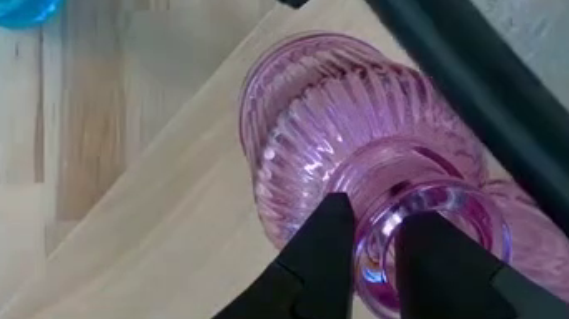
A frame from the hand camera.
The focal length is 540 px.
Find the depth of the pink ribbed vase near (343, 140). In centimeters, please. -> about 12.2 centimeters
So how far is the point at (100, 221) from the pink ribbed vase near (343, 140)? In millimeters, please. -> about 180 millimeters
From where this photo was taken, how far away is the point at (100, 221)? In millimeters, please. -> about 267 millimeters
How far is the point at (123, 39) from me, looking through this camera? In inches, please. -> about 12.4 inches
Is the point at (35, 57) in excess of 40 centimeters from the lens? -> no
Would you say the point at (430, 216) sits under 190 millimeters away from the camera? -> yes
